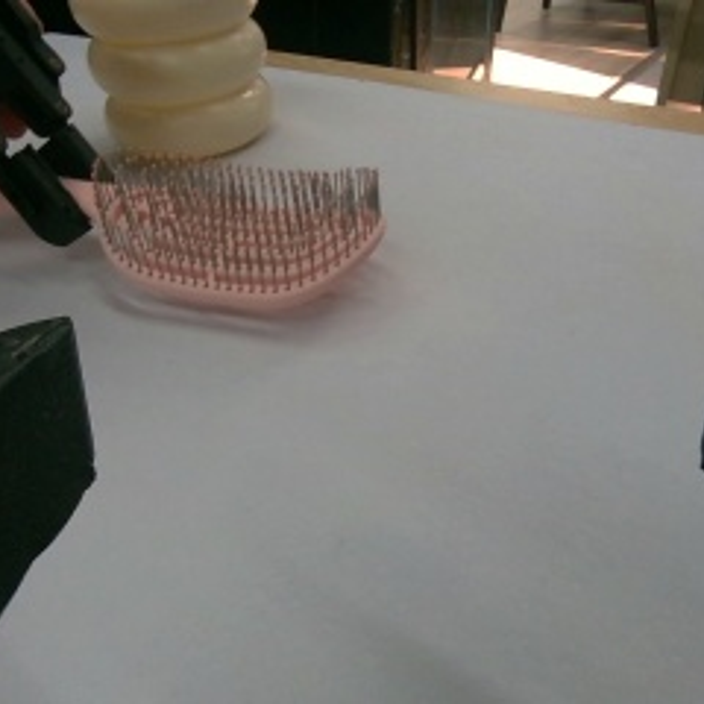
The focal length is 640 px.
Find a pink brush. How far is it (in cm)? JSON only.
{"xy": [236, 233], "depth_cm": 25.4}
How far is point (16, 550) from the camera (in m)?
0.073
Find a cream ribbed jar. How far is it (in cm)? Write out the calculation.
Position in the image: (177, 74)
Edges: (95, 79), (262, 79)
Size in pixels = 262 − 95 = 167 px
Actual size ≈ 9.4 cm
Depth = focal length × actual size ÷ size in pixels = 640 × 9.4 ÷ 167 = 36.0 cm
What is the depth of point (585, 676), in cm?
13.9
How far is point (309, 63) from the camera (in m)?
0.581
